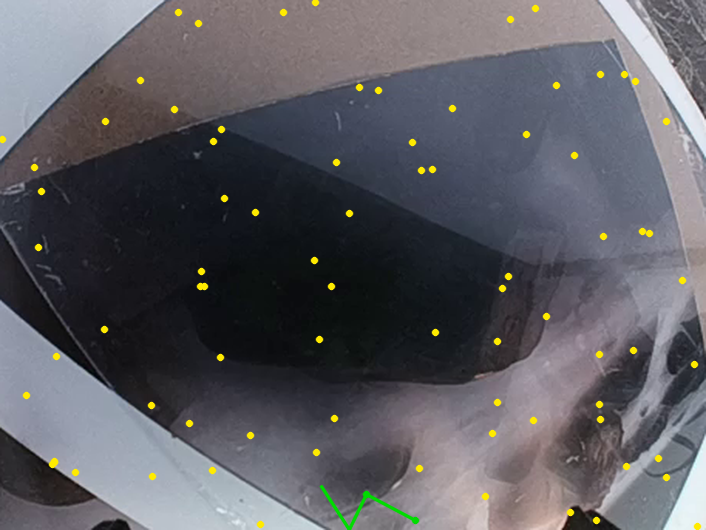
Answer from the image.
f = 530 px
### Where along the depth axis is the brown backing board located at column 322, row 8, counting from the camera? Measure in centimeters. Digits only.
15.6

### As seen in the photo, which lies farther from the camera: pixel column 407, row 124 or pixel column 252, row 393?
pixel column 407, row 124

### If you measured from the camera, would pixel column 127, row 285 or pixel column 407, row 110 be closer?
pixel column 127, row 285

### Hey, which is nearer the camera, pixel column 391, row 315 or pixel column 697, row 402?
pixel column 391, row 315

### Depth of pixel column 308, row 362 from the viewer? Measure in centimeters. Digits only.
14.3

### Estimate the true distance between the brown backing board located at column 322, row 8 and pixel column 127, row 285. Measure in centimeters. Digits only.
10.4

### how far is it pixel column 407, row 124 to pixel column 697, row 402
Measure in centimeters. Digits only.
20.8

